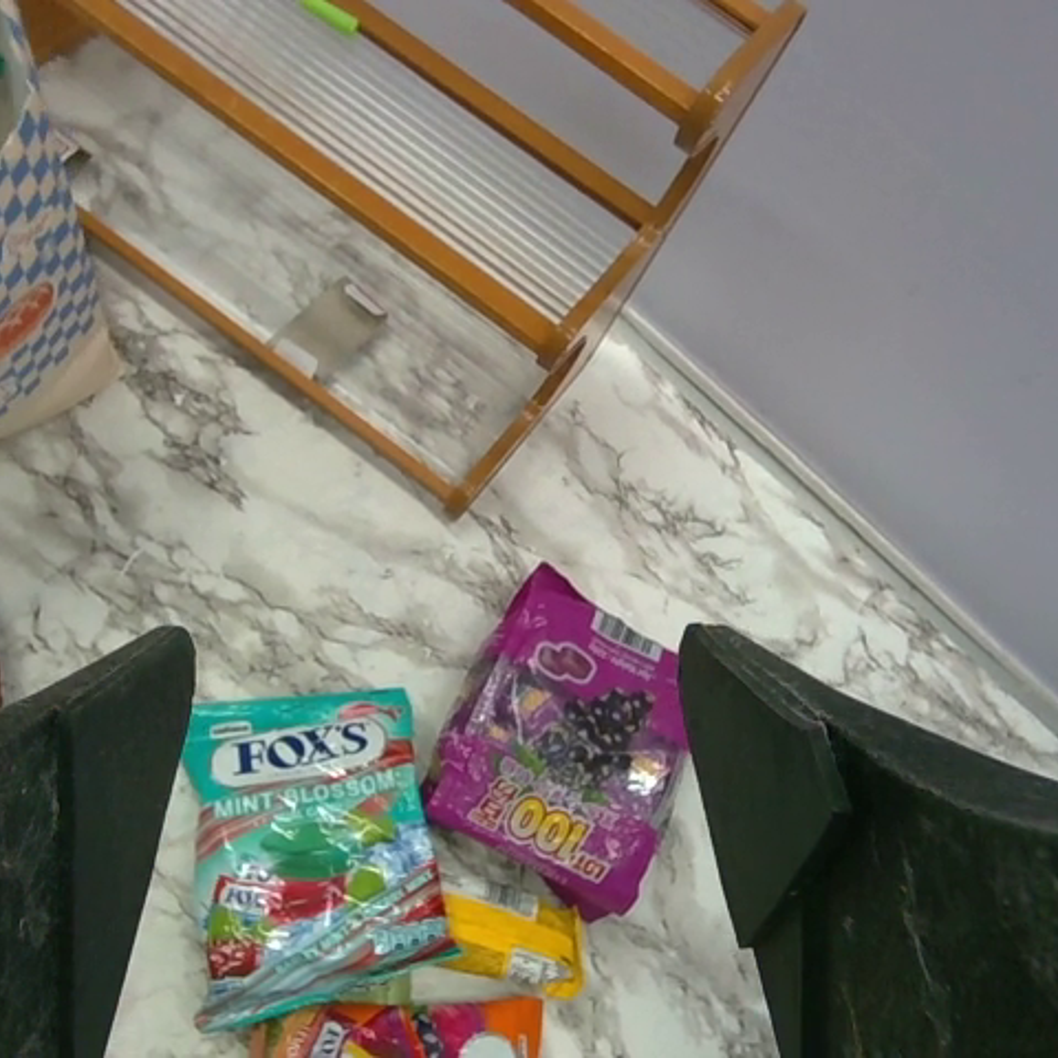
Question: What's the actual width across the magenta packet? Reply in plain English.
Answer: For the magenta packet, the width is 0.134 m.

